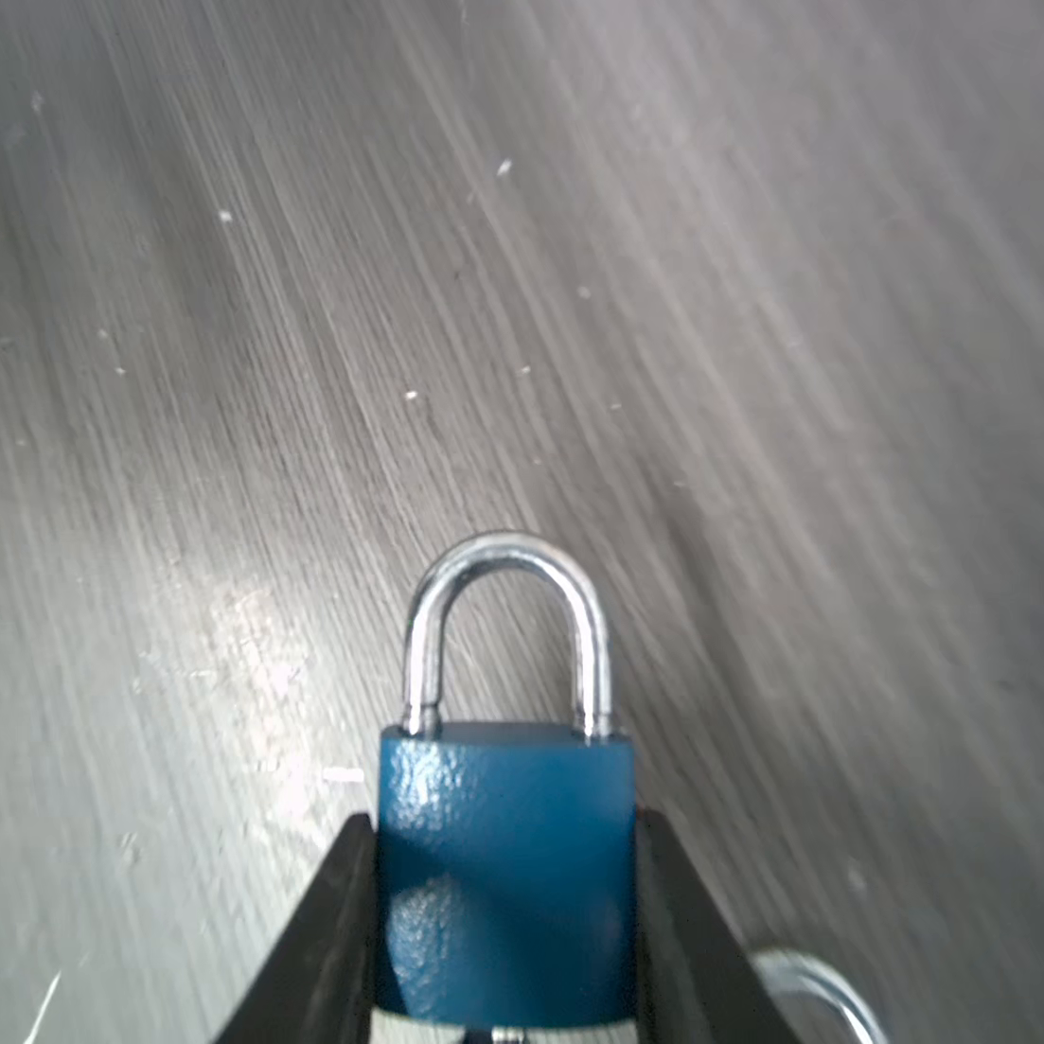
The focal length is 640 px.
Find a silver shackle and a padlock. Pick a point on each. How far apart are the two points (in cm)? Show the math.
Silver shackle: pixel (504, 549), depth: about 9.9 cm
Padlock: pixel (504, 848), depth: about 8.5 cm
Offset across the image: about 3.6 cm
Depth offset = 9.9 - 8.5 = 1.4 cm
Straight-line distance = sqrt(offset across the image^2 + depth offset^2) = sqrt(3.6^2 + 1.4^2) = 3.9 cm
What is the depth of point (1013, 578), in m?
0.13
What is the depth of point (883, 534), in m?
0.13
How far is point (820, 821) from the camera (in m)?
0.13
